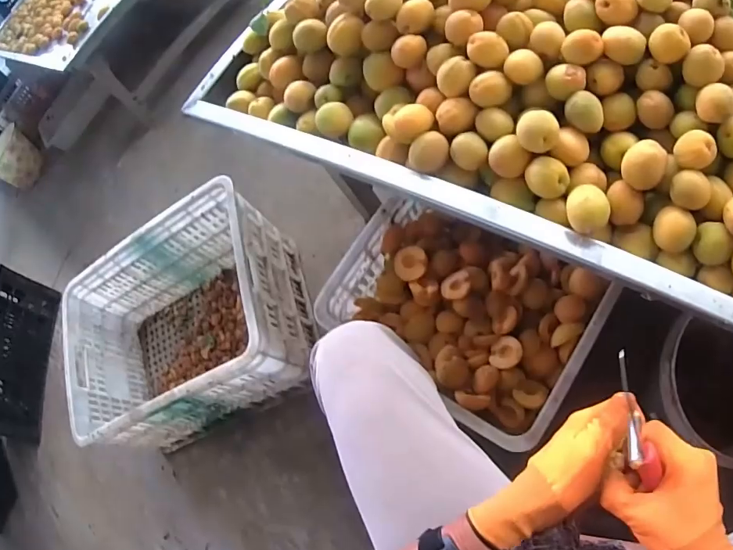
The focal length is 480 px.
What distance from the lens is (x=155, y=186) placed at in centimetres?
127.6

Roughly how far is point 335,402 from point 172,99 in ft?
4.089

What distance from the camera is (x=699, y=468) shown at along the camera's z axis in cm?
24.3

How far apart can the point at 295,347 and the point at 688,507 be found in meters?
0.675

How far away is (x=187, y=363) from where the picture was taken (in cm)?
101.9

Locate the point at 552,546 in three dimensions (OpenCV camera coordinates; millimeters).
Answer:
(132, 216, 314)

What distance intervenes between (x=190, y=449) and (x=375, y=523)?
2.312 ft

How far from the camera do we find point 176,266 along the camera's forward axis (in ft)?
3.214

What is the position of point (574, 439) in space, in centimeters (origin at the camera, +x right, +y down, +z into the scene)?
(13.9, 11.6, 29.7)

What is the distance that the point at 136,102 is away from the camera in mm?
1317

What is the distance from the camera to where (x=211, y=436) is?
95.6cm

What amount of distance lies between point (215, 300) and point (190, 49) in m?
0.808

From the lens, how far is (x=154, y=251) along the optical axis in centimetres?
92.0

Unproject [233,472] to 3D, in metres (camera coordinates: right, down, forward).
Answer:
(-0.306, 0.399, 0.934)

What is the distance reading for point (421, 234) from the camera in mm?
706

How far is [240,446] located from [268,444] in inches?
2.83

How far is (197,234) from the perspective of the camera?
3.013ft
